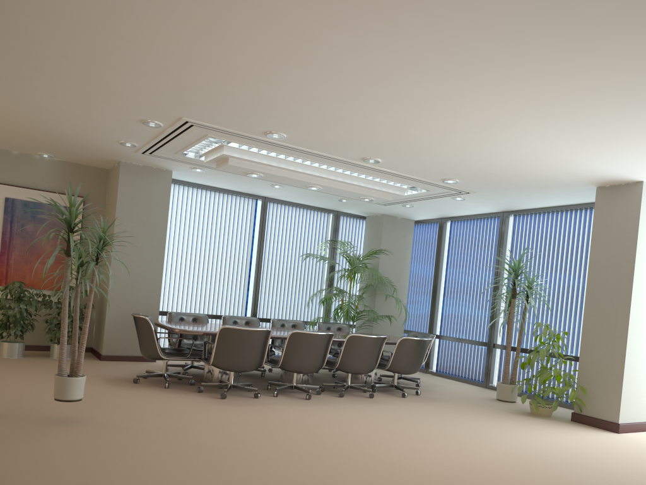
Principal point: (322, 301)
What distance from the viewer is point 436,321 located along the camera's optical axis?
1083 centimetres

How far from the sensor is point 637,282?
672 centimetres

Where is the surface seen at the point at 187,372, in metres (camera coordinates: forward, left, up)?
(7.72, 1.89, -0.99)

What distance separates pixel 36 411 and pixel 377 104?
414cm

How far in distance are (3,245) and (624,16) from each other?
846 cm

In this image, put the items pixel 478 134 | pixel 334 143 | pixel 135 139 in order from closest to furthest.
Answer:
pixel 478 134 < pixel 334 143 < pixel 135 139

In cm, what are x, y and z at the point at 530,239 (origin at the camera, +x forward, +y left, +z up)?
(920, -343, 103)

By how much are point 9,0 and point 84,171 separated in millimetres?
5603

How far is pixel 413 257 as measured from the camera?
11.6 meters

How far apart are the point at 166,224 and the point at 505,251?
564 centimetres

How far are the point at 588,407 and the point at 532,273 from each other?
2750mm

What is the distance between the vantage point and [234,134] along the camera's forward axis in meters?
6.34

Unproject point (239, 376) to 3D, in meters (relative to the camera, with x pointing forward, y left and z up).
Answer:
(7.50, 1.13, -1.00)

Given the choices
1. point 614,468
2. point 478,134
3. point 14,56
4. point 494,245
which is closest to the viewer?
point 14,56

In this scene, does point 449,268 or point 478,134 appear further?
point 449,268

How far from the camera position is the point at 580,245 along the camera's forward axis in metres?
8.37

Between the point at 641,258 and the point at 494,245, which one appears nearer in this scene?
the point at 641,258

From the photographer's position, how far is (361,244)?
1168 centimetres

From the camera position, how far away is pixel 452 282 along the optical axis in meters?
10.7

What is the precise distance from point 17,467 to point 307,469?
1.94 meters

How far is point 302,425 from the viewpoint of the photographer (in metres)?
5.52

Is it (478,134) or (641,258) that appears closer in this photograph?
(478,134)

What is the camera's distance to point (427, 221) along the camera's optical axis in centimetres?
1117
